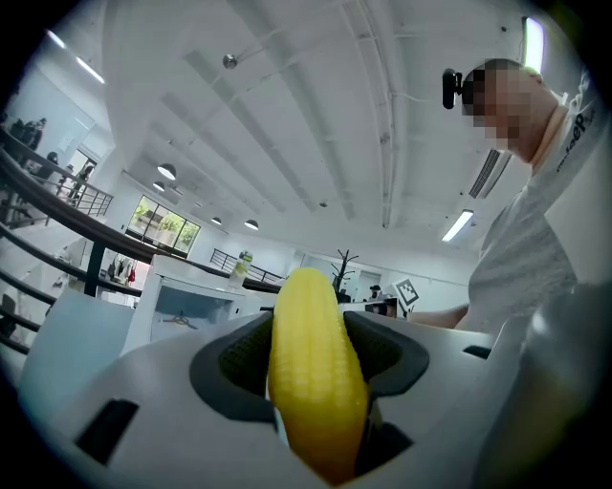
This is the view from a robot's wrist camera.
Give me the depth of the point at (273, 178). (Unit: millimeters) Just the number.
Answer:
3985
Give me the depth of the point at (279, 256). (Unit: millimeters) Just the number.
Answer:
5365
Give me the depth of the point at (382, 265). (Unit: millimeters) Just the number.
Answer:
3822
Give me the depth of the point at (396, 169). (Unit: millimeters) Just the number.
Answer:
2152
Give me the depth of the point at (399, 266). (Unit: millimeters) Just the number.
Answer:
3596
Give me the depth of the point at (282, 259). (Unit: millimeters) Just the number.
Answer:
5323
